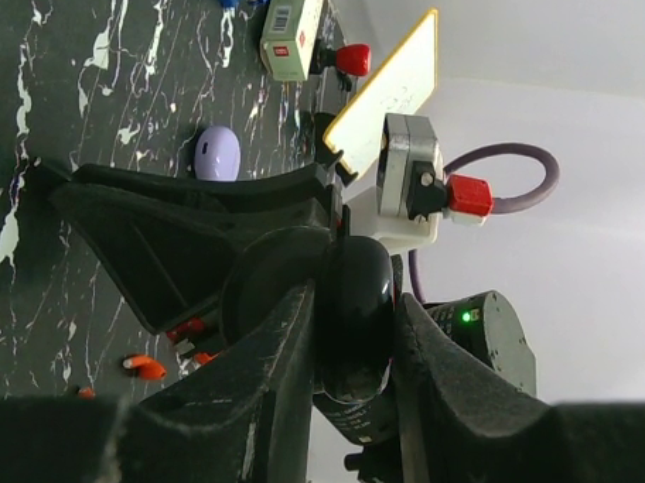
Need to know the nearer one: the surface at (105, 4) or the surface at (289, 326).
surface at (289, 326)
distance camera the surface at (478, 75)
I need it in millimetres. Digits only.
953
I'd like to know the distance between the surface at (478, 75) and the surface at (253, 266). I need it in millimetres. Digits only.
900
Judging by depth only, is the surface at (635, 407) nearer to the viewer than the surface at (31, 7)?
Yes.
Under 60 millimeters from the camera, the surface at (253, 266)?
No.
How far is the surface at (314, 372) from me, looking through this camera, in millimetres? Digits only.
143
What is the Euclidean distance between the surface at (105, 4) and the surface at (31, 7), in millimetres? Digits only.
51
